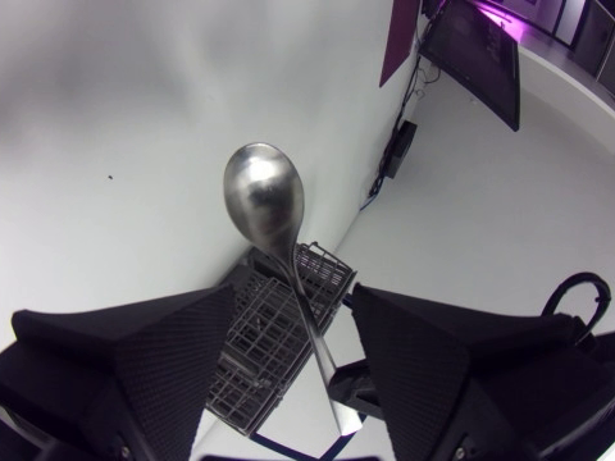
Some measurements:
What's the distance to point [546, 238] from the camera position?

1.002 metres.

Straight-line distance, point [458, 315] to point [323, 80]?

0.295 metres.

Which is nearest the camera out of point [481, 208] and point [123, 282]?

Point [123, 282].

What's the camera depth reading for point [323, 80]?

0.293 metres.

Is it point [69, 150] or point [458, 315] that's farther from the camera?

Point [69, 150].

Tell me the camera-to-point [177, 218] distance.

0.195 metres.

